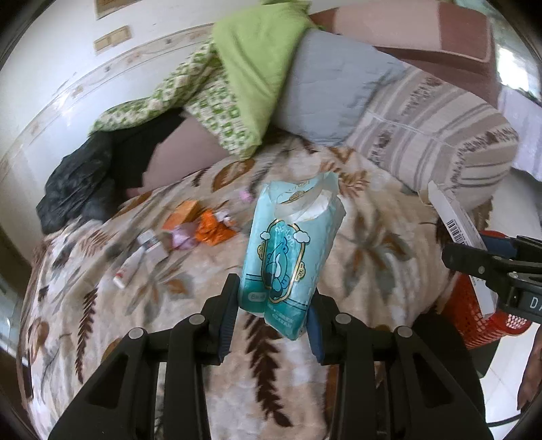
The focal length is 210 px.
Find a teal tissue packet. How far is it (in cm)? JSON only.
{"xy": [288, 250], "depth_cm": 9.5}
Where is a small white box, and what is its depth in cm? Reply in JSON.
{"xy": [151, 242], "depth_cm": 35.0}
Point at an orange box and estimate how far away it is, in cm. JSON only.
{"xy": [181, 215], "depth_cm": 42.1}
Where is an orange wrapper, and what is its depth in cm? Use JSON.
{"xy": [213, 228], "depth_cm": 35.1}
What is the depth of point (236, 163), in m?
0.611
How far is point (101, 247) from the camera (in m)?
0.438
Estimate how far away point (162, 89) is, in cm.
50.8
